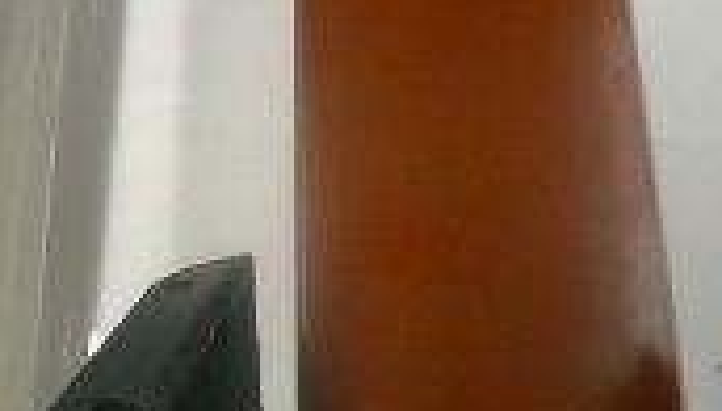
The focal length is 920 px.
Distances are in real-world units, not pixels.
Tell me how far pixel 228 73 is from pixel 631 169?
0.093m

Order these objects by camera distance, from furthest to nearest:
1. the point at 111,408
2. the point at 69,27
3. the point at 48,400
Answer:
the point at 69,27 > the point at 48,400 > the point at 111,408

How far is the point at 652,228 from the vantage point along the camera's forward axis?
12.0cm

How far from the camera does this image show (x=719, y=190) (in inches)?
7.27

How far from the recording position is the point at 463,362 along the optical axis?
0.113 m

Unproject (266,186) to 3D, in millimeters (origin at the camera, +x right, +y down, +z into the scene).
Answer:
(-18, -3, 180)

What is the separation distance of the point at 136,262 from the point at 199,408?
0.324ft

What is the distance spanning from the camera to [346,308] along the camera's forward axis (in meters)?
0.115

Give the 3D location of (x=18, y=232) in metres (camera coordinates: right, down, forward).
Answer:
(-0.058, 0.005, 0.158)

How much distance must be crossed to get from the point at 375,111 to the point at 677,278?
84 mm

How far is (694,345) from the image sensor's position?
0.564ft

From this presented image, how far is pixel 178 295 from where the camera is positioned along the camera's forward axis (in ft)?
0.288

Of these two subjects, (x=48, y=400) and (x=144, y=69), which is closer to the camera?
(x=48, y=400)

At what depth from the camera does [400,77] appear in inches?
5.04

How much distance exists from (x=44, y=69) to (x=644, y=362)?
119mm

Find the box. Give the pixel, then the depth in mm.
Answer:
(472, 203), 121 mm

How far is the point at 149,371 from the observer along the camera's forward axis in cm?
7.4

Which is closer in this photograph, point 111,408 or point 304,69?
point 111,408
